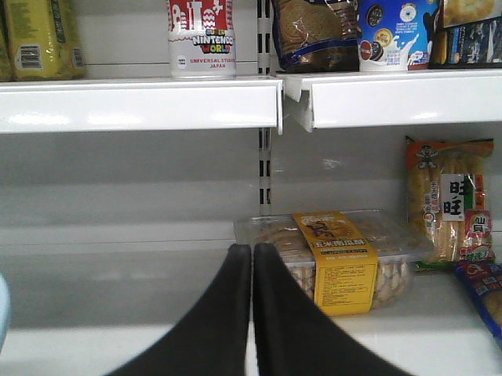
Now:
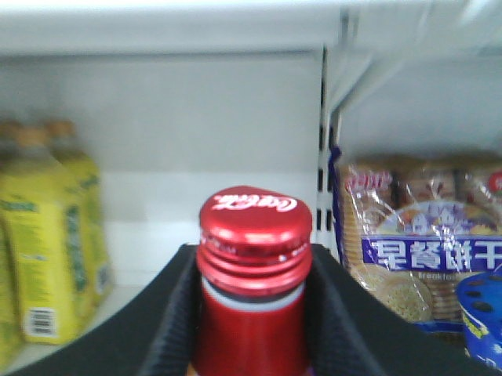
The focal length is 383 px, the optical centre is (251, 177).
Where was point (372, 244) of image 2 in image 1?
out of view
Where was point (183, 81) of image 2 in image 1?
out of view
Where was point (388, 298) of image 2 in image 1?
[309, 21]
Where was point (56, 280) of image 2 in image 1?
[41, 19]
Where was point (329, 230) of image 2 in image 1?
[267, 15]
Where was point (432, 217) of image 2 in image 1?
out of view
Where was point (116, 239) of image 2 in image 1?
[86, 32]
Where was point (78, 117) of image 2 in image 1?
out of view
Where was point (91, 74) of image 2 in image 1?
out of view
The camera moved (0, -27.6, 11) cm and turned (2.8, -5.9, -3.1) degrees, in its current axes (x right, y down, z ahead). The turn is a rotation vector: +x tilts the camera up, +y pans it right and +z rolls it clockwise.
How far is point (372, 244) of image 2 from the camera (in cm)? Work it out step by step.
Match in image 1: out of view, so can't triangulate
Depth: about 36.7 cm
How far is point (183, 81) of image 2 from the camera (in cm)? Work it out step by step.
Match in image 1: out of view, so can't triangulate
Depth: about 43.5 cm
